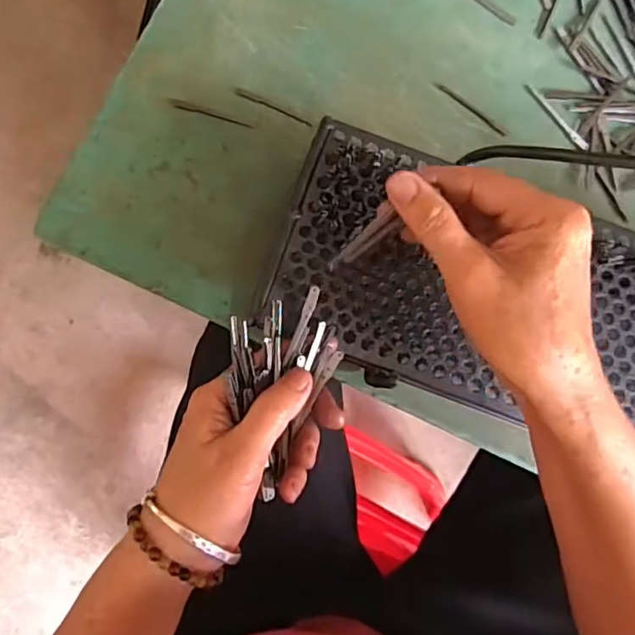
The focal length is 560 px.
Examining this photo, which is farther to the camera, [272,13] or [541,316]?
[272,13]

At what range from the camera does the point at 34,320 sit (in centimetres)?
97.0

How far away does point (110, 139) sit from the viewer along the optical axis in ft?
1.306

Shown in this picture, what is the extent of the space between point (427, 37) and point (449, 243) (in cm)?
27.2

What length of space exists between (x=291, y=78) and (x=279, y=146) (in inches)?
2.34

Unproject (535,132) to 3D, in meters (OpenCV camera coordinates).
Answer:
(0.176, -0.155, 0.460)

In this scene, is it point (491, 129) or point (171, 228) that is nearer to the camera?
point (171, 228)

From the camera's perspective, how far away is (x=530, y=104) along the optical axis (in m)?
0.461

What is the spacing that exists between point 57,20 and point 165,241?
0.879 metres

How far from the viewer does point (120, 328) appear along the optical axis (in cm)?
99.5

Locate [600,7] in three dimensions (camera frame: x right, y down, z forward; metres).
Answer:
(0.242, -0.269, 0.472)

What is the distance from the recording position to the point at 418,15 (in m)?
0.444

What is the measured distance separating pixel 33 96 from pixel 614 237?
1.019 meters

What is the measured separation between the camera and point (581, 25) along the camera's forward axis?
18.40 inches

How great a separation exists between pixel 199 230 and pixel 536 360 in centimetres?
24.9

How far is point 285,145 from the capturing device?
41.7 cm

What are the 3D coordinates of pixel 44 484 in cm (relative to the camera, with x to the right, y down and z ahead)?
(-47.0, 27.7, 97.0)

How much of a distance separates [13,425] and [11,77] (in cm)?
64.3

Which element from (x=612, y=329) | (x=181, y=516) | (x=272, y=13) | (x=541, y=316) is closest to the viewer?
(x=541, y=316)

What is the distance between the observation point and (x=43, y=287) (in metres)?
0.983

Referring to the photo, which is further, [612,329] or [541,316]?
[612,329]

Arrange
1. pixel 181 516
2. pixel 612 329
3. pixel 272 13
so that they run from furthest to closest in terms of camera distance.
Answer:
pixel 272 13 > pixel 612 329 > pixel 181 516

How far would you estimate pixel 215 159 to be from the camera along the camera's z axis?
1.345 feet
